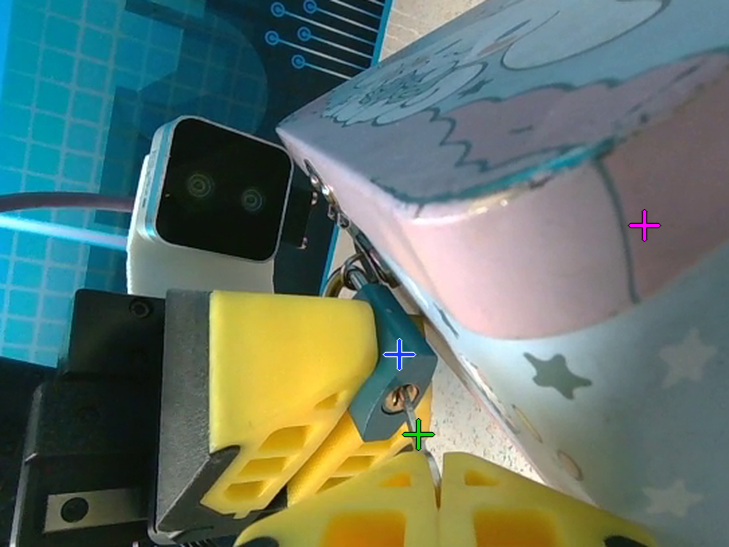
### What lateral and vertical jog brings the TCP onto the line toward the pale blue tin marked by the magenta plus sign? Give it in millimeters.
18 mm right / 56 mm up.

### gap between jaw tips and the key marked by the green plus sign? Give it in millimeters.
22 mm.

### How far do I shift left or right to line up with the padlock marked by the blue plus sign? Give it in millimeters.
8 mm left.

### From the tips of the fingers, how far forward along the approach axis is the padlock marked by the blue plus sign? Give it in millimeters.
18 mm.

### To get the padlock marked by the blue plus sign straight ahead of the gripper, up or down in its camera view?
Up.

